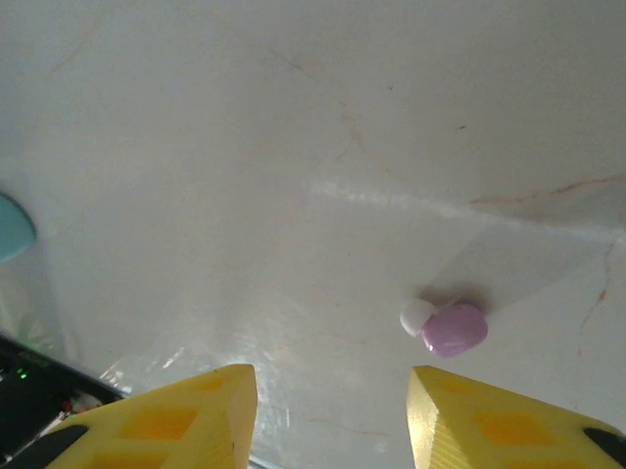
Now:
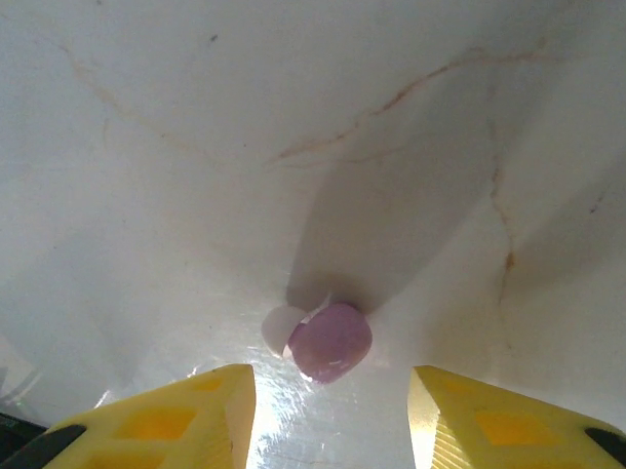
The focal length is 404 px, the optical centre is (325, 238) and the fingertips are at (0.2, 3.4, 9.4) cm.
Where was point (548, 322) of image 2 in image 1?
[613, 340]
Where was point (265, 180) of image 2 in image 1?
[450, 213]
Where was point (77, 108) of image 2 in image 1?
[326, 138]
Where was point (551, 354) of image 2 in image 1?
[608, 362]
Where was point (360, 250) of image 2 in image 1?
[498, 270]
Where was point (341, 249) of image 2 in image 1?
[484, 267]
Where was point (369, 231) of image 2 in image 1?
[511, 259]
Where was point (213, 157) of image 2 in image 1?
[419, 191]
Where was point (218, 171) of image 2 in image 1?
[416, 200]
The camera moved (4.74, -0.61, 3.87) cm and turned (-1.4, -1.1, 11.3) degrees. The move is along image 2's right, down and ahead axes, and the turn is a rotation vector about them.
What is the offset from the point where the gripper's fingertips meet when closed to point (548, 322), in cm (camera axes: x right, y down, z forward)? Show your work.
Match in image 1: (613, 340)
Lens distortion: small
Without the rotation = (613, 340) rotated by (1.4, 1.1, -11.3) degrees = (637, 271)
Parallax in x = 637 - 548 = 89 px
Pixels from centre = 637 - 325 = 312 px
Depth = (focal length * move right - pixels from centre * move ahead) / parallax = (404 * 4.74 - 312 * 3.87) / 89 = (1914.96 - 1207.44) / 89 = 707.52 / 89 = 7.9 cm
Right of the camera = (x - centre x) * depth / focal length = (548 - 325) * 7.9 / 404 = 4.4 cm
Down from the camera = (y - centre y) * depth / focal length = (322 - 238) * 7.9 / 404 = 1.6 cm
From the fingertips = (right, down, depth) - fingertips = (4.4, 1.6, 7.9) - (0.2, 3.4, 9.4) = (4.2, -1.8, -1.5) cm
Between the fingers? no
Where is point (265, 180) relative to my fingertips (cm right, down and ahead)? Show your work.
Match in image 1: (450, 213)
Lens distortion: small
Without the rotation = (450, 213) rotated by (1.4, 1.1, -11.3) degrees = (450, 178)
Parallax in x = 450 - 265 = 185 px
Pixels from centre = 450 - 325 = 125 px
Depth = (focal length * move right - pixels from centre * move ahead) / parallax = (404 * 4.74 - 125 * 3.87) / 185 = (1914.96 - 483.75) / 185 = 1431.21 / 185 = 7.7 cm
Right of the camera = (x - centre x) * depth / focal length = (265 - 325) * 7.7 / 404 = -1.1 cm
Down from the camera = (y - centre y) * depth / focal length = (180 - 238) * 7.7 / 404 = -1.1 cm
From the fingertips = (right, down, depth) - fingertips = (-1.1, -1.1, 7.7) - (0.2, 3.4, 9.4) = (-1.3, -4.5, -1.7) cm
Between the fingers? no
